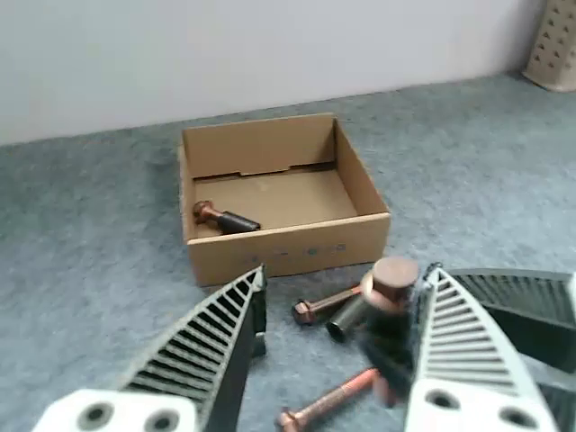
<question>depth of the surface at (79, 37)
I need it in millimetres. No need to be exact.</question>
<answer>413</answer>
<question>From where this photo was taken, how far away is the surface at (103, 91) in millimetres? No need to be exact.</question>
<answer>454</answer>
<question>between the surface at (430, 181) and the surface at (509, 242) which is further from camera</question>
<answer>surface at (430, 181)</answer>
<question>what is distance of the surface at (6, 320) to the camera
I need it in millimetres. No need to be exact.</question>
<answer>292</answer>
